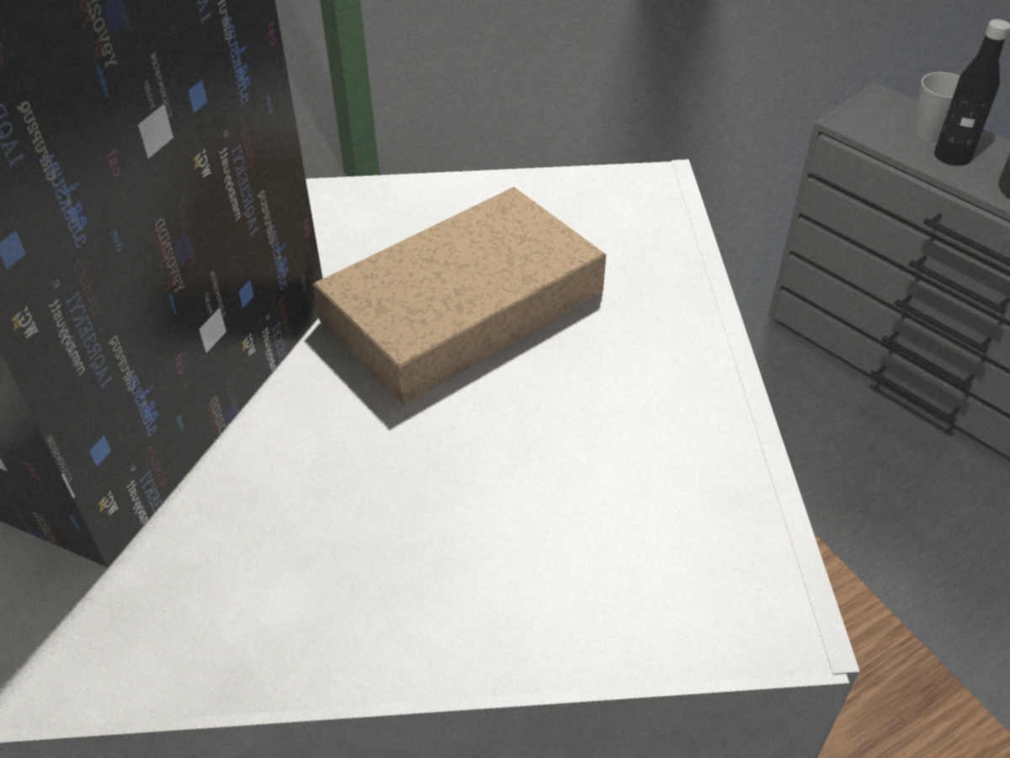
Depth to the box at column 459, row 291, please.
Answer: 443mm
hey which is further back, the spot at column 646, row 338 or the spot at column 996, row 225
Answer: the spot at column 996, row 225
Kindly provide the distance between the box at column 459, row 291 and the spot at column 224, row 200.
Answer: 109mm
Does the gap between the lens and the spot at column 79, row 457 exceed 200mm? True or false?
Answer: true
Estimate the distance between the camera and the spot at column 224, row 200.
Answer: 374mm
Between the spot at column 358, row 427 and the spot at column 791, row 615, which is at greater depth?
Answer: the spot at column 358, row 427
